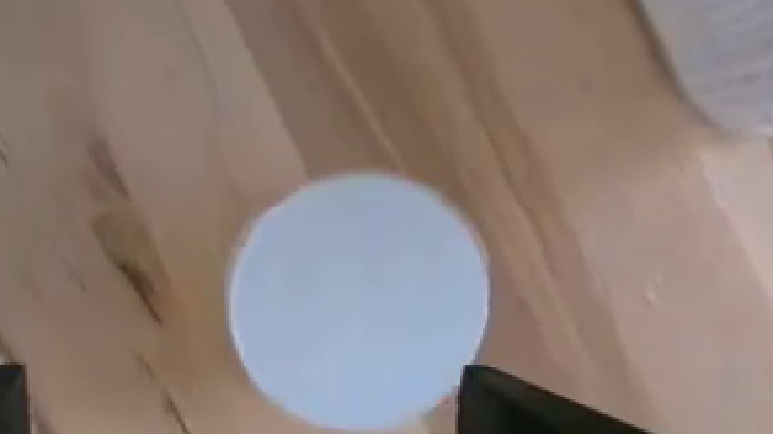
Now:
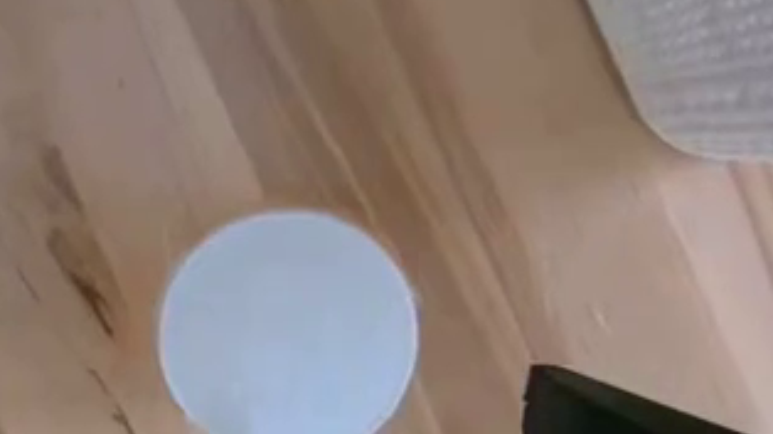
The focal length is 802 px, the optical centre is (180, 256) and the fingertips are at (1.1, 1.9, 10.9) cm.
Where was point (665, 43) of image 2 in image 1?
[714, 14]
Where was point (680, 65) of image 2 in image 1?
[730, 35]
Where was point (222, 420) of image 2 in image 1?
[293, 394]
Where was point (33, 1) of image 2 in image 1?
out of view
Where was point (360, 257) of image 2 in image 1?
[433, 219]
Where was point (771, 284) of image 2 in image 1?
out of view
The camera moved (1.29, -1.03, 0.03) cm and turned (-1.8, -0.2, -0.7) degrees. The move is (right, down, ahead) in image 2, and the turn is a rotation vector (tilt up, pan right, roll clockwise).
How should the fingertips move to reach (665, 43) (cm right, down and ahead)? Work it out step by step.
Same point in image 1: (714, 14)
Lens distortion: small
Corrected for the turn = (714, 14) rotated by (1.8, 0.2, 0.7) degrees = (727, -8)
Parallax in x = 727 - 665 = 62 px
Pixels from centre = 727 - 180 = 547 px
Depth = (focal length · move right - pixels from centre · move ahead) / parallax = (802 · 1.29 - 547 · 0.03) / 62 = (1034.58 - 16.41) / 62 = 1018.17 / 62 = 16.4 cm
Right of the camera ≈ 10.1 cm
Down from the camera ≈ -4.4 cm
Offset = (right, down, depth) - fingertips = (10.1, -4.4, 16.4) - (1.1, 1.9, 10.9) = (9.0, -6.3, 5.5) cm
Between the fingers? no
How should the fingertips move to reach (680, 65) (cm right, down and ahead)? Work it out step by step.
Same point in image 1: (730, 35)
Lens distortion: small
Corrected for the turn = (730, 35) rotated by (1.8, 0.2, 0.7) degrees = (742, 14)
Parallax in x = 742 - 680 = 62 px
Pixels from centre = 742 - 180 = 562 px
Depth = (focal length · move right - pixels from centre · move ahead) / parallax = (802 · 1.29 - 562 · 0.03) / 62 = (1034.58 - 16.86) / 62 = 1017.72 / 62 = 16.4 cm
Right of the camera = (x - centre x) · depth / focal length = (680 - 180) · 16.4 / 802 = 10.2 cm
Down from the camera = (y - centre y) · depth / focal length = (65 - 256) · 16.4 / 802 = -3.9 cm
Offset = (right, down, depth) - fingertips = (10.2, -3.9, 16.4) - (1.1, 1.9, 10.9) = (9.1, -5.8, 5.5) cm
Between the fingers? no
